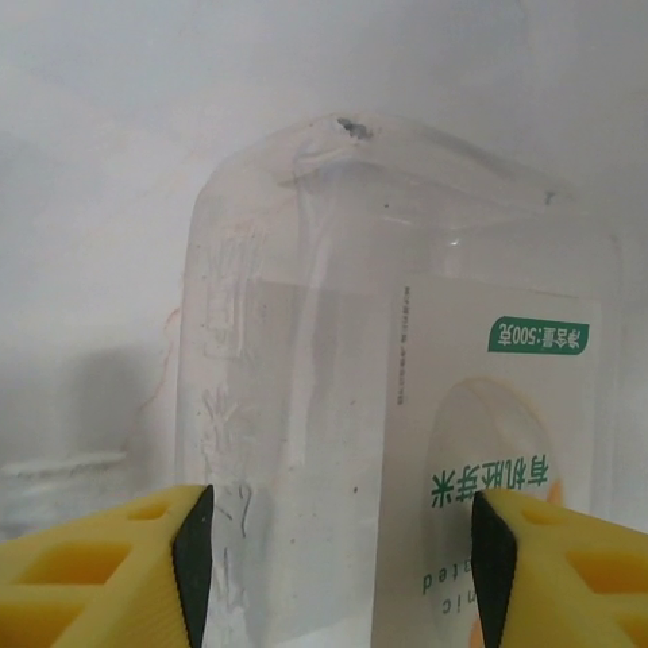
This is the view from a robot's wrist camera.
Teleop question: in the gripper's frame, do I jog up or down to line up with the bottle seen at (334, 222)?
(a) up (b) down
(a) up
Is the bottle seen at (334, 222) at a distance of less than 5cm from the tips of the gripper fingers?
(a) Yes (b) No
(b) No
